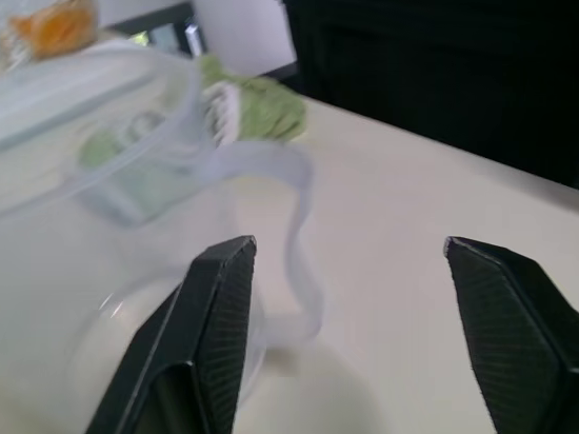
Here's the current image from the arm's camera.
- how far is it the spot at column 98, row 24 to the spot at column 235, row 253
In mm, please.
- 619 mm
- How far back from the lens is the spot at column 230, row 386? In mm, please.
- 72 mm
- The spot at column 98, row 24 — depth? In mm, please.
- 577 mm
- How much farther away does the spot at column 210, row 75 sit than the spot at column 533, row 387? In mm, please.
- 264 mm
